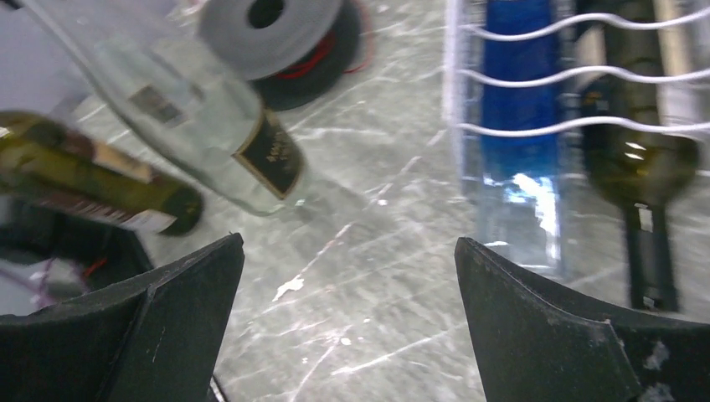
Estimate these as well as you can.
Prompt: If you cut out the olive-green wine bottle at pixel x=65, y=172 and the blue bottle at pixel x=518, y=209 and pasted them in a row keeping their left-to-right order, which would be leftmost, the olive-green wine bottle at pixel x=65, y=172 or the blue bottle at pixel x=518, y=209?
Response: the olive-green wine bottle

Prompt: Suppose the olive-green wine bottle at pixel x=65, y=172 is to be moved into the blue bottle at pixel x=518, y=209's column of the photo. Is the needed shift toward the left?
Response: no

